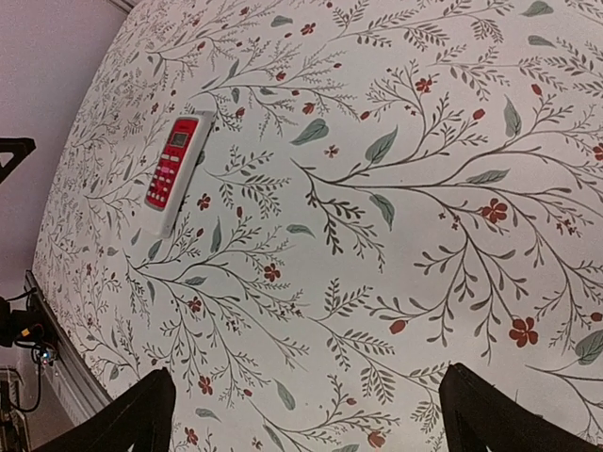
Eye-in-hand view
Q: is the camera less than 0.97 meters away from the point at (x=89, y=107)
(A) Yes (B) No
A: (A)
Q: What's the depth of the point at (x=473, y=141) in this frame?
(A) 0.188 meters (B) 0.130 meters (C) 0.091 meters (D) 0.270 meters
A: (A)
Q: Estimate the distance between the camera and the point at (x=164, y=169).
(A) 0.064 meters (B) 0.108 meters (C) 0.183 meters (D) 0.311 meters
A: (D)
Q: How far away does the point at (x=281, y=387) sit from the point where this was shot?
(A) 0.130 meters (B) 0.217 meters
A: (B)
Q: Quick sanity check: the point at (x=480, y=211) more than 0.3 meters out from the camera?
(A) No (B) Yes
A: (A)
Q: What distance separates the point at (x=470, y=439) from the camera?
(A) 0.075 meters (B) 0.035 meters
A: (A)
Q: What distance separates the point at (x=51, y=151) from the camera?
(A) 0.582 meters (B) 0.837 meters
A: (A)
